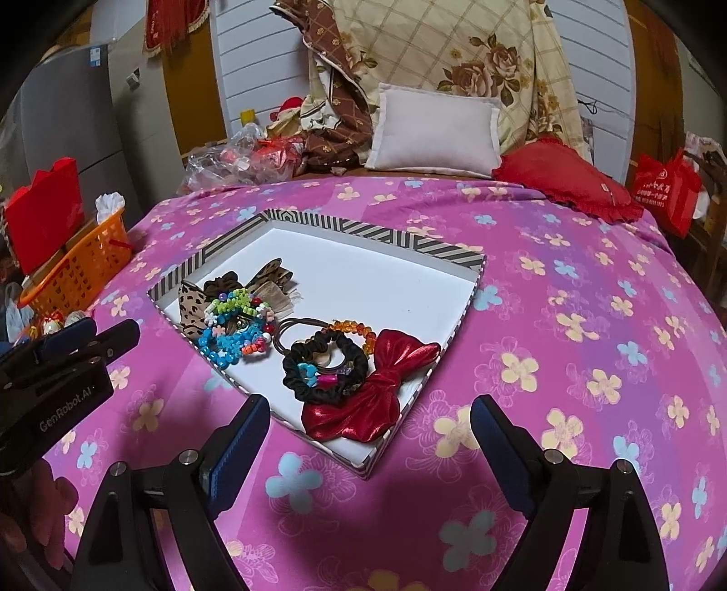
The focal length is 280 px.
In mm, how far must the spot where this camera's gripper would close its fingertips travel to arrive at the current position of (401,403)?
70

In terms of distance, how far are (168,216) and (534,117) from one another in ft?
3.756

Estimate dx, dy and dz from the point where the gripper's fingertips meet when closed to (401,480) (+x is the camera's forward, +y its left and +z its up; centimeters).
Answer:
(2.5, -2.1, -6.1)

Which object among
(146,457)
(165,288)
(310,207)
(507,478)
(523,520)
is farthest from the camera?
(310,207)

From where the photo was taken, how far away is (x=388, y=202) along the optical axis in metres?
0.409

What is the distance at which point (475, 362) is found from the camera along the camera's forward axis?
0.700ft

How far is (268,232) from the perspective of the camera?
40.3 centimetres

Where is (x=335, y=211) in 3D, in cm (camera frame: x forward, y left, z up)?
(44.5, 5.1, 18.8)

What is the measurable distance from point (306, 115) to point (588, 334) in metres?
0.990

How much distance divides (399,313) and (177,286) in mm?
282

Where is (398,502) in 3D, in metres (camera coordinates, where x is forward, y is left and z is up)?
(0.144, -0.020, -0.109)

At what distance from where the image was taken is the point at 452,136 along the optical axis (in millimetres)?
667

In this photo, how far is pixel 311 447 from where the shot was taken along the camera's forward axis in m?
0.175

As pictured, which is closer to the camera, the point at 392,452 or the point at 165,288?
the point at 392,452

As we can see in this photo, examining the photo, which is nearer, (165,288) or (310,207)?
(165,288)

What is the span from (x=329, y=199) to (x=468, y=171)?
45.4 centimetres

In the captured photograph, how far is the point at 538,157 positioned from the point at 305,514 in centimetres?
84.4

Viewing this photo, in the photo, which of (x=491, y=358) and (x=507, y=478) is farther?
(x=491, y=358)

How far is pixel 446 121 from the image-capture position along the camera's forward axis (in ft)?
2.205

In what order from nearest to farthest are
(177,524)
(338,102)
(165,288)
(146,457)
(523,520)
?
1. (177,524)
2. (523,520)
3. (146,457)
4. (165,288)
5. (338,102)

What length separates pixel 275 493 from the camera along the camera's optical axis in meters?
0.151

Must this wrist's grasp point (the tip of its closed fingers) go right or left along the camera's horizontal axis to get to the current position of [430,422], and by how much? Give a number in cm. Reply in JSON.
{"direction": "right", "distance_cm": 4.3}

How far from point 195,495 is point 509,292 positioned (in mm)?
304

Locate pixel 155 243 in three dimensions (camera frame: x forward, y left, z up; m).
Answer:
(0.481, 0.472, 0.179)

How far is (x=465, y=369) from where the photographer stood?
210mm

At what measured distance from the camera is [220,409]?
19.8 centimetres

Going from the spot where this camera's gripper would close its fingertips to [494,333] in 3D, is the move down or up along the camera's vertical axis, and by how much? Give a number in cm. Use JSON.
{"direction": "up", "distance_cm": 2.7}
